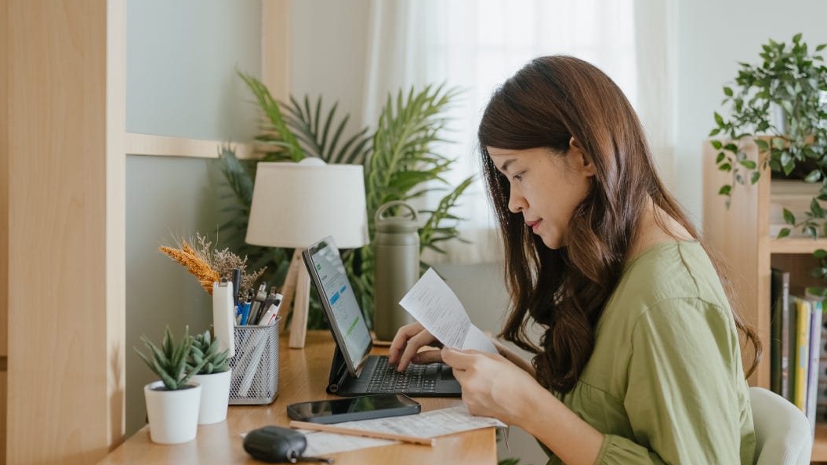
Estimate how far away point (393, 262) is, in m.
1.99
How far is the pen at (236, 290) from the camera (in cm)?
139.2
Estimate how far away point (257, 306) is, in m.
1.43
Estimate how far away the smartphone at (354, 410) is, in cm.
128.8
